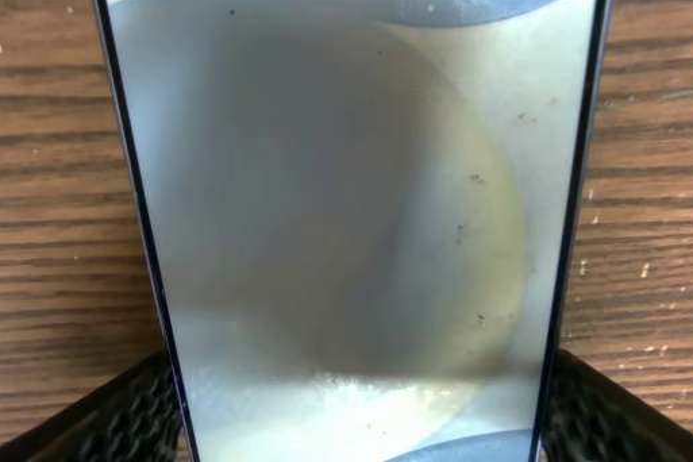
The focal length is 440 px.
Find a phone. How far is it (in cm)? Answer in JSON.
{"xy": [354, 110], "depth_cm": 7.0}
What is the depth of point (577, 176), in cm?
7.6
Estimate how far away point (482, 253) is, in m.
0.08
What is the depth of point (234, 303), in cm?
8.1
